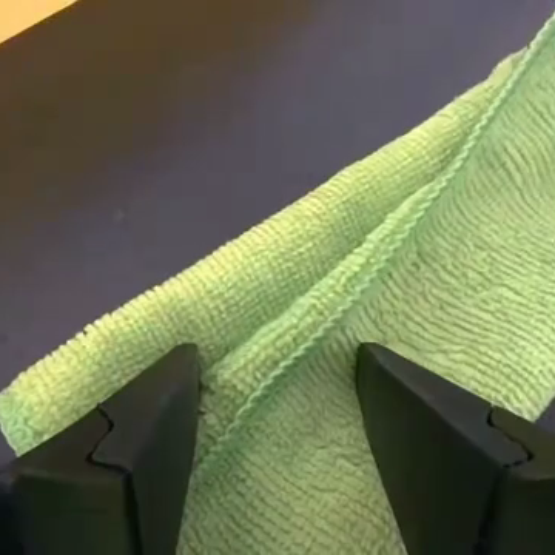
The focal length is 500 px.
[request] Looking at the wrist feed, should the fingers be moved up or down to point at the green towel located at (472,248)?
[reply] up
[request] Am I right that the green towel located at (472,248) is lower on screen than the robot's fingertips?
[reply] no
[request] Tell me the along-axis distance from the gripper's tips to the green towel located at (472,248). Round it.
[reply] ~2 cm
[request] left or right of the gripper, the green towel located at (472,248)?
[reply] right
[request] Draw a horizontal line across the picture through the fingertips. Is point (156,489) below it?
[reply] yes
